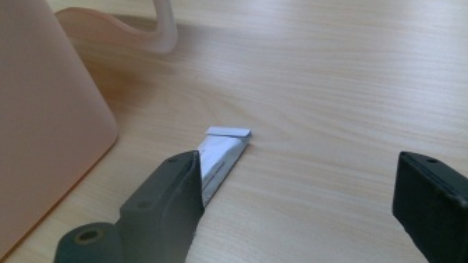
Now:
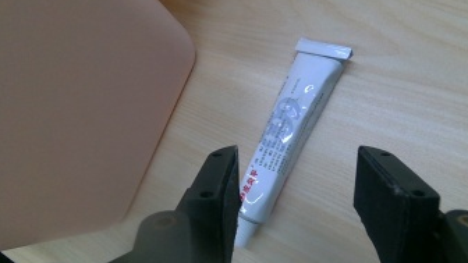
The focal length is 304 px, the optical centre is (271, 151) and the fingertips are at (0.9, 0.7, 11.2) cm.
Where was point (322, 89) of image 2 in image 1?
[224, 158]
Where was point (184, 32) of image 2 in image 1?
[111, 114]
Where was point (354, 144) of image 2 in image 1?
[252, 208]
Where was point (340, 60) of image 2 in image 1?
[241, 138]
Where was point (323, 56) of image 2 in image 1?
[228, 136]
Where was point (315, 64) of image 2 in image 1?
[220, 141]
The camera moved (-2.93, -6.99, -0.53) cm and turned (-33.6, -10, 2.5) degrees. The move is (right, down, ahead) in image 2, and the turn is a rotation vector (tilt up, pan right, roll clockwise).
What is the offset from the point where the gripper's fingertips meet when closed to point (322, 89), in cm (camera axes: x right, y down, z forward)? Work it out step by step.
In image 1: (224, 158)
Lens distortion: small
Without the rotation = (224, 158) rotated by (33.6, 10, -2.5) degrees = (271, -39)
Shift in y = -39 - 89 = -128 px
Pixels from centre = -39 - 151 = -190 px
Depth = (focal length · move down - pixels from centre · move ahead) / shift = (304 · (-6.99) - (-190) · (-0.53)) / (-128) = (-2124.96 - 100.7) / (-128) = -2225.66 / (-128) = 17.4 cm
Right of the camera = (x - centre x) · depth / focal length = (322 - 271) · 17.4 / 304 = 2.9 cm
Down from the camera = (y - centre y) · depth / focal length = (89 - 151) · 17.4 / 304 = -3.5 cm
From the fingertips = (right, down, depth) - fingertips = (2.9, -3.5, 17.4) - (0.9, 0.7, 11.2) = (2.0, -4.2, 6.2) cm
If I closed now, would that point be between the fingertips? no
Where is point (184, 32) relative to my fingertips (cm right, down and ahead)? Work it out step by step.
In image 1: (111, 114)
Lens distortion: small
Without the rotation = (111, 114) rotated by (33.6, 10, -2.5) degrees = (135, -86)
Shift in y = -86 - 32 = -118 px
Pixels from centre = -86 - 151 = -237 px
Depth = (focal length · move down - pixels from centre · move ahead) / shift = (304 · (-6.99) - (-237) · (-0.53)) / (-118) = (-2124.96 - 125.61) / (-118) = -2250.57 / (-118) = 19.1 cm
Right of the camera = (x - centre x) · depth / focal length = (184 - 271) · 19.1 / 304 = -5.5 cm
Down from the camera = (y - centre y) · depth / focal length = (32 - 151) · 19.1 / 304 = -7.5 cm
From the fingertips = (right, down, depth) - fingertips = (-5.5, -7.5, 19.1) - (0.9, 0.7, 11.2) = (-6.4, -8.2, 7.9) cm
If I closed now, would that point be between the fingertips? no
